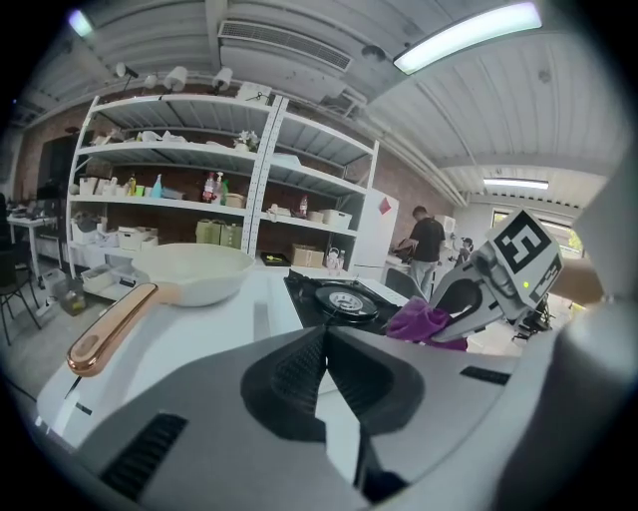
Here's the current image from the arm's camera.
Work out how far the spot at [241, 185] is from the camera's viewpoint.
1.47 metres
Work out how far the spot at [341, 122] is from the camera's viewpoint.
1.70 metres
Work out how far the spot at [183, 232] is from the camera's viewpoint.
1.31 metres
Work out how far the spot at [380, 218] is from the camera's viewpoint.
1.59 metres
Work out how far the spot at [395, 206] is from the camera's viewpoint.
1.64 metres
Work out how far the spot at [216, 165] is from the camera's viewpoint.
1.17 metres
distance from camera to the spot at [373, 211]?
1.53 metres
